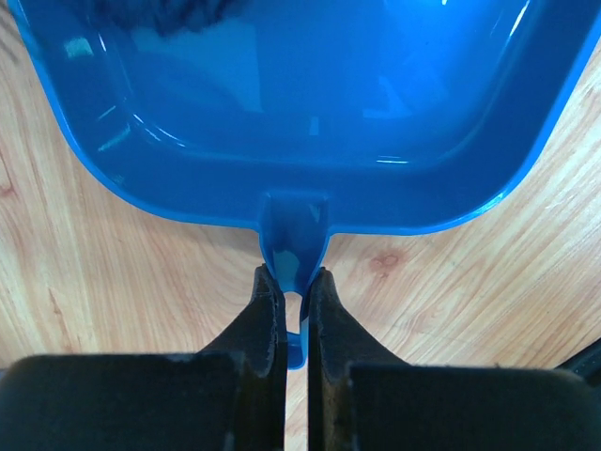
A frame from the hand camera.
Input: Which is more close to camera, pixel [190, 100] or pixel [144, 234]?
Options: pixel [144, 234] | pixel [190, 100]
Output: pixel [190, 100]
Input: Please tell me the depth of pixel [574, 126] as seen from the camera.
Options: 11.4 centimetres | 18.4 centimetres | 29.7 centimetres
Output: 11.4 centimetres
Input: Find the depth of pixel [22, 156].
Options: 23.3 centimetres | 7.5 centimetres | 13.3 centimetres | 4.3 centimetres
Output: 13.3 centimetres
